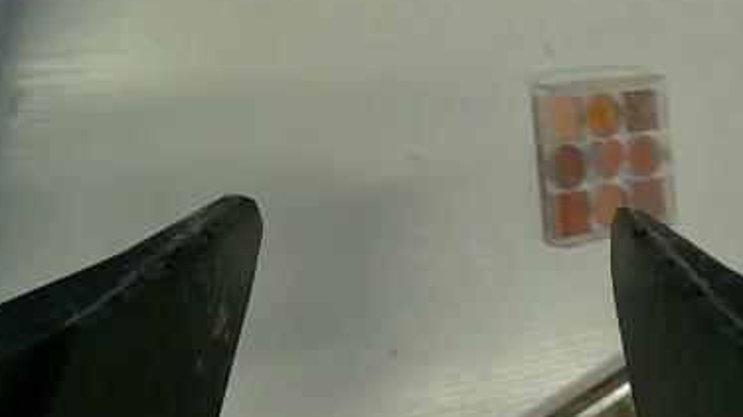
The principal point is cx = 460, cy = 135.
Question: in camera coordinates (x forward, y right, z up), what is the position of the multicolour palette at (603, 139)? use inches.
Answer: [13.6, 2.5, -0.1]

